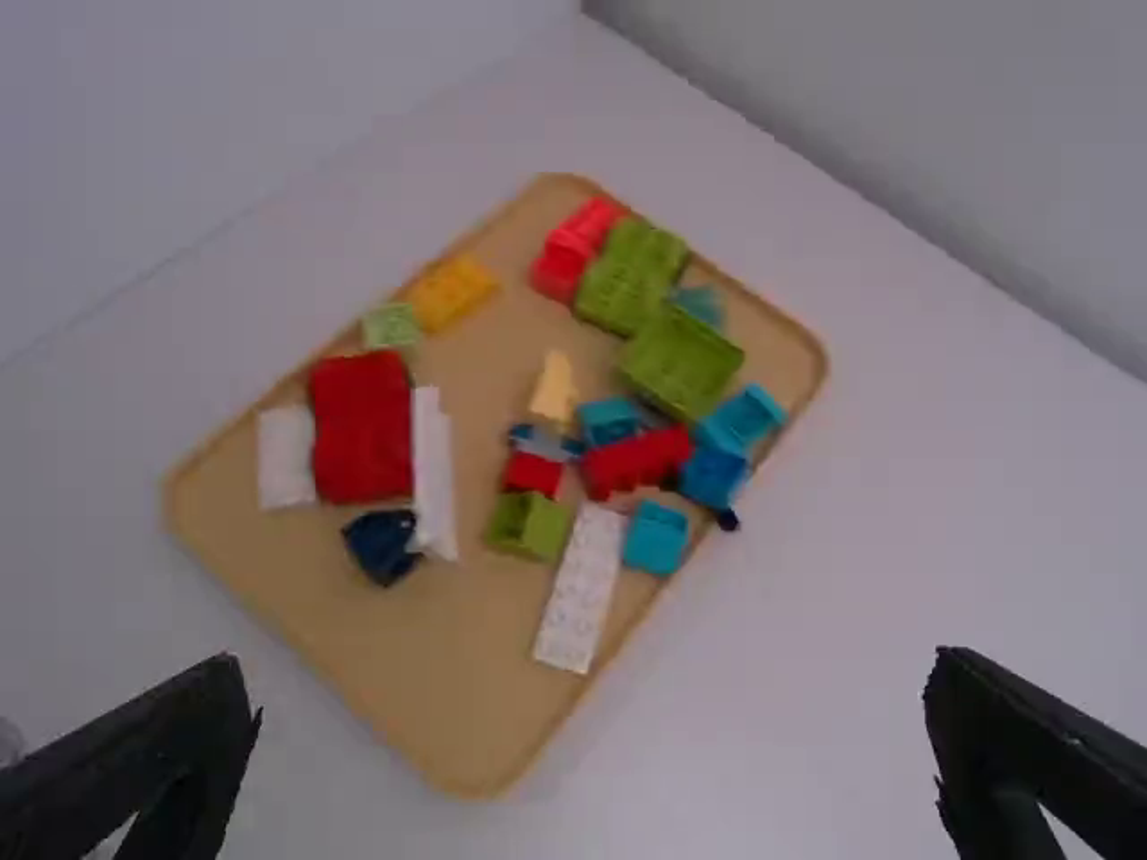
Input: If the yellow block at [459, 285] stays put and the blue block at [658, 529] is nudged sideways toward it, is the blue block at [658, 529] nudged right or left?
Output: left
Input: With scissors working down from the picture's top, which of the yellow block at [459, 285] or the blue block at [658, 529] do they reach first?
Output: the yellow block
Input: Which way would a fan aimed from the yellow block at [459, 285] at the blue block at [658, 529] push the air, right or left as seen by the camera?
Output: right
